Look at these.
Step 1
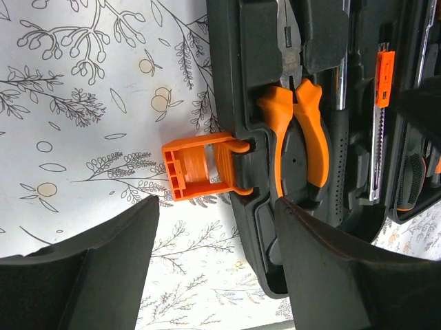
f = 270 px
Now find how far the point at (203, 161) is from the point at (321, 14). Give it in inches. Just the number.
4.1
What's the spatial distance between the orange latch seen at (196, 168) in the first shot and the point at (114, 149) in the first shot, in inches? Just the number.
1.9
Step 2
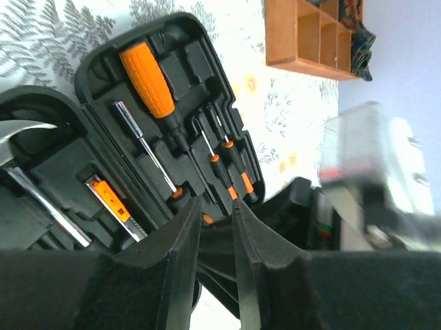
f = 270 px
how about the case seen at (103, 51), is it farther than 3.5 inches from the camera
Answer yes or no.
yes
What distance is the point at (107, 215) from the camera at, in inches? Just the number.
8.6
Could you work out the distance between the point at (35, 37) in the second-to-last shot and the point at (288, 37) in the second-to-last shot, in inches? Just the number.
4.7
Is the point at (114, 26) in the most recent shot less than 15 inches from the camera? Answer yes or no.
yes
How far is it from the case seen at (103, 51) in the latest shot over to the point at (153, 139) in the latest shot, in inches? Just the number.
3.2
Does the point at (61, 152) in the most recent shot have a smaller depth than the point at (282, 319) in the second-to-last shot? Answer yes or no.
yes
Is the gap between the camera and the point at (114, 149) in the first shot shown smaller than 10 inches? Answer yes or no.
yes
